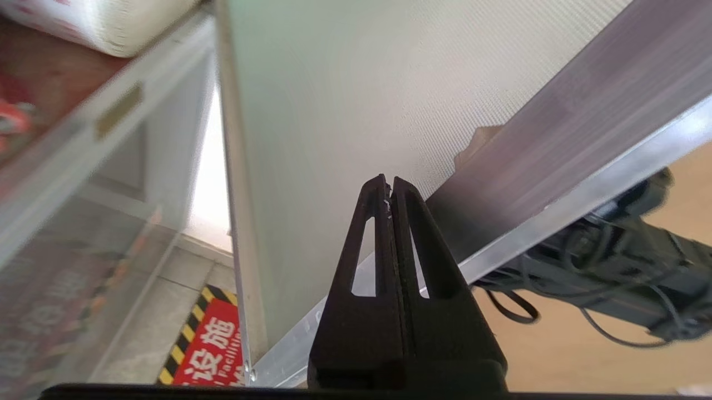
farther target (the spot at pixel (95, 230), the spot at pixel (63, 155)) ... The spot at pixel (95, 230)
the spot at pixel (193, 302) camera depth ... 56.6 in
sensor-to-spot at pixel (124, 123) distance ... 19.4 in
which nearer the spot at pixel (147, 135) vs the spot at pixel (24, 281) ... The spot at pixel (24, 281)
